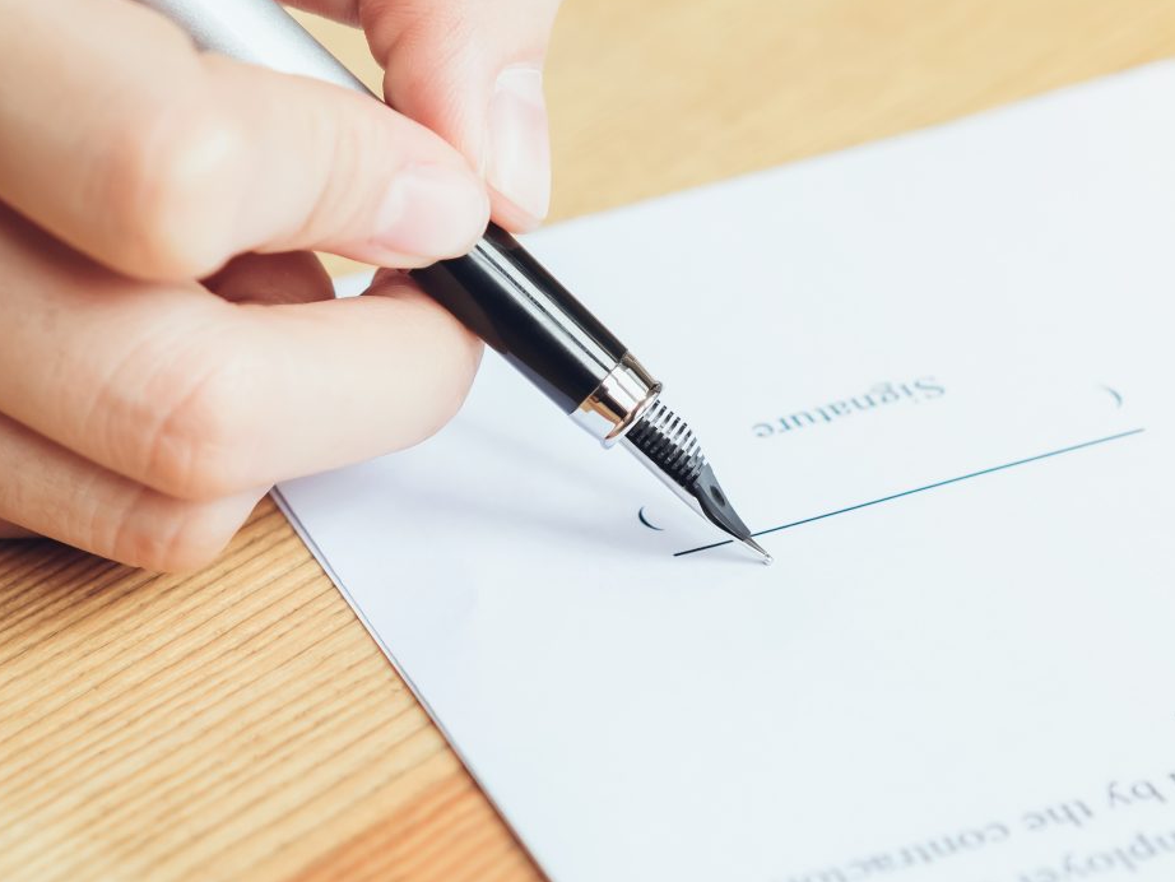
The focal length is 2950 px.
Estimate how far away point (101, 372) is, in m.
0.216
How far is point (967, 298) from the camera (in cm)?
24.9
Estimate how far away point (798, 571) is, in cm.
22.4
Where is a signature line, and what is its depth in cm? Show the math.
Pixel: (916, 491)
Opposite edges: (669, 558), (1142, 428)
Span in the image = √((1142 - 669)² + (558 - 428)²) = 491 px
Actual span ≈ 3.8 cm
Distance = focal length · actual span / span in the image = 2950 · 3.8 / 491 = 22.8 cm
